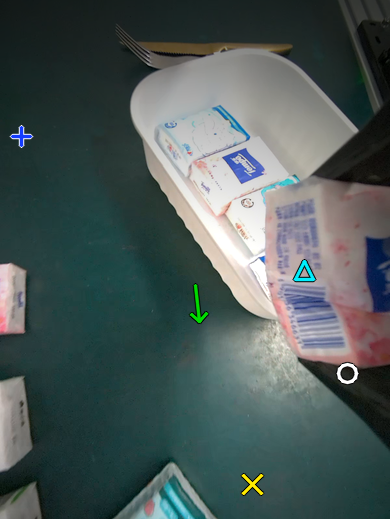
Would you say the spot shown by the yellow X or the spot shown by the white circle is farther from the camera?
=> spot shown by the yellow X
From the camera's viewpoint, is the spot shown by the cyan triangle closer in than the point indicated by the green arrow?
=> yes
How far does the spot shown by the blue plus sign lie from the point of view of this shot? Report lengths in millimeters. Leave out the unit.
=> 222
